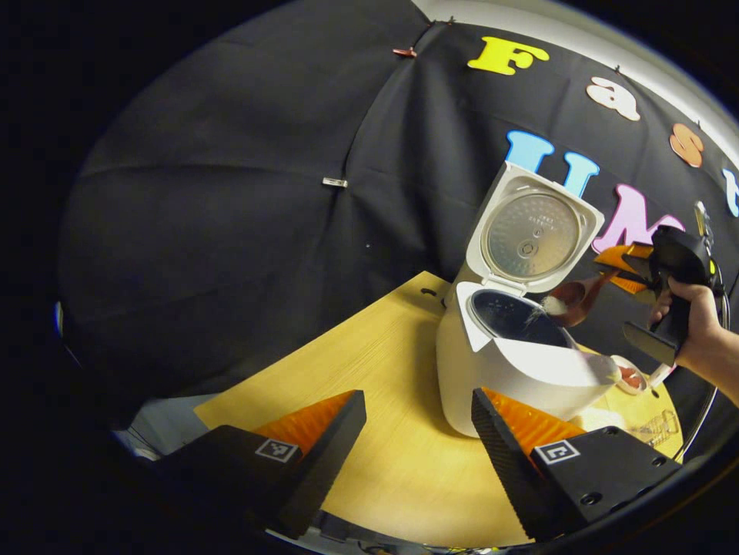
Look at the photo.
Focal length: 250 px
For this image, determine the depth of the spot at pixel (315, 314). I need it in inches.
37.4 inches

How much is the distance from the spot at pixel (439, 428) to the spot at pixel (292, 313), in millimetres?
743 millimetres

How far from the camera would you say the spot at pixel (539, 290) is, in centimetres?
43.7 centimetres

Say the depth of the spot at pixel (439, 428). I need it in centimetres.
28.4 centimetres

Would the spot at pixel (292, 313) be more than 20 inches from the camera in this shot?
Yep

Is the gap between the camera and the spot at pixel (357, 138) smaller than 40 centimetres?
Nope

